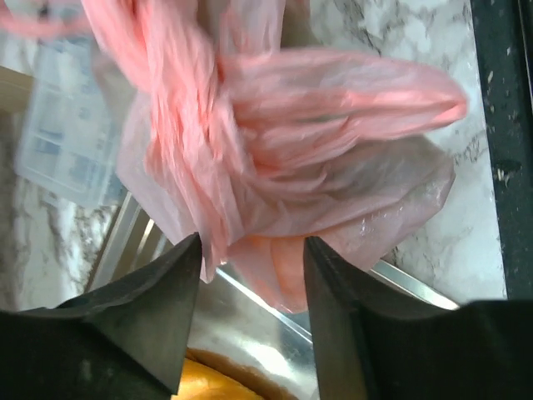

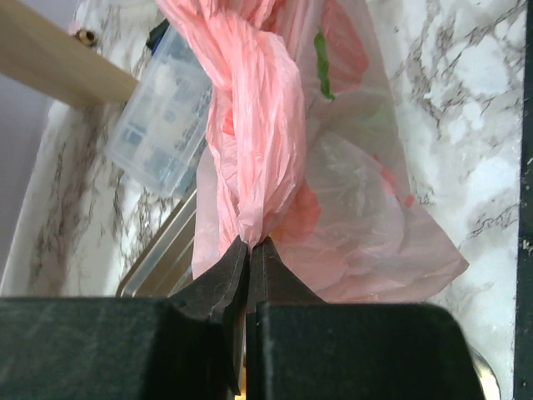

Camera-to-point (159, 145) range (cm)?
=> Looks like 43.7 cm.
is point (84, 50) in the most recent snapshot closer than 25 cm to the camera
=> no
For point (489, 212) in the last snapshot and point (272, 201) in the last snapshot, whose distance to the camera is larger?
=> It would be point (489, 212) in the last snapshot.
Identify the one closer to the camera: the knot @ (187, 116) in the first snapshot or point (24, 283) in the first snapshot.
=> It looks like the knot @ (187, 116) in the first snapshot is nearer.
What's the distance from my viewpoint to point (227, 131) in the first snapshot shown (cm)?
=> It's 14.6 cm away.
